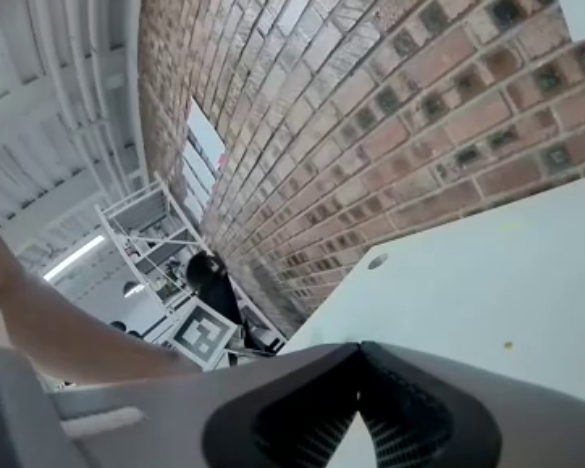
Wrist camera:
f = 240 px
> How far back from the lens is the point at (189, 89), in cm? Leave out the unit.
98.3
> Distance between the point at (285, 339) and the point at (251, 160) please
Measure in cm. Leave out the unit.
179.1
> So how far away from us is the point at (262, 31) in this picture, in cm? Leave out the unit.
53.4
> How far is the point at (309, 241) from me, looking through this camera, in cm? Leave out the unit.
92.9
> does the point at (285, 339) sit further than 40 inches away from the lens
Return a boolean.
True
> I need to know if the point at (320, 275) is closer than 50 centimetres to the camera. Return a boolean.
False
